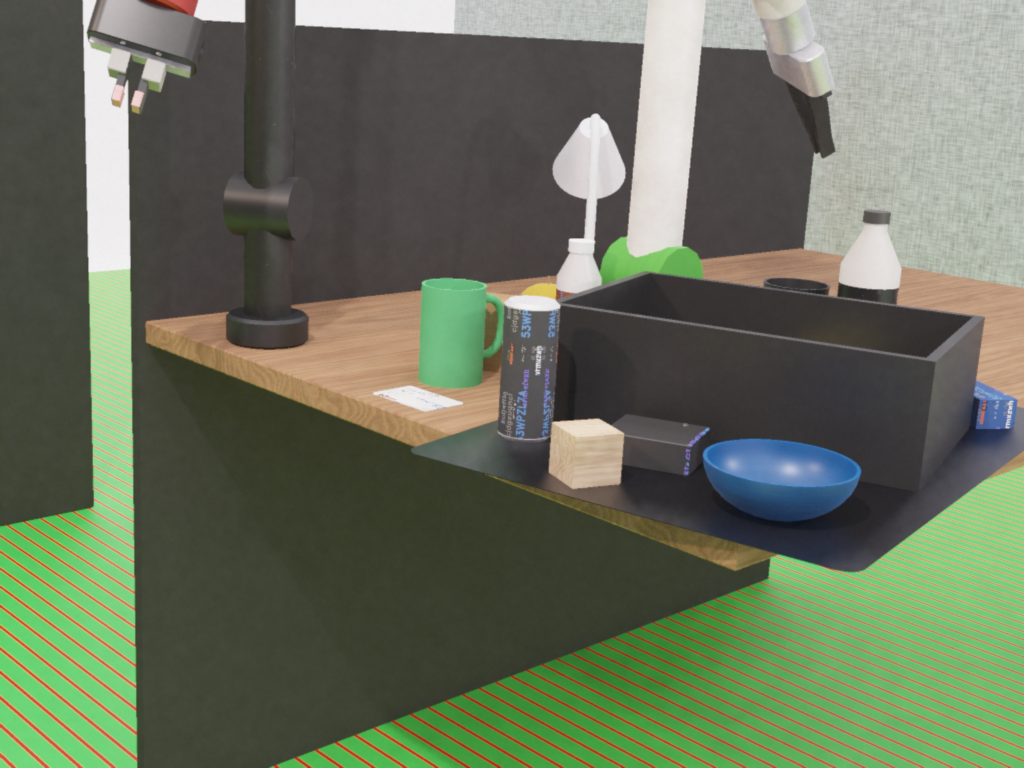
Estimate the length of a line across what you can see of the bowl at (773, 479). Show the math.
Physical size ≈ 11.8 cm
Opposite edges: (707, 475), (855, 486)
Size in pixels = √((855 - 707)² + (486 - 475)²) = 148 px
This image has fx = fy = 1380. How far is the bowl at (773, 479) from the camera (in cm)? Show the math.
Depth = focal length · physical size / size in pixels = 1380 · 11.8 / 148 = 110.0 cm
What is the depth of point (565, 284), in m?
1.628
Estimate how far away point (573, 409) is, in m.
1.379
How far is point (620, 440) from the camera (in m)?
1.197
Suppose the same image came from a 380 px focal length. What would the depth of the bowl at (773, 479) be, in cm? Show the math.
Depth = focal length · physical size / size in pixels = 380 · 11.8 / 148 = 30.3 cm
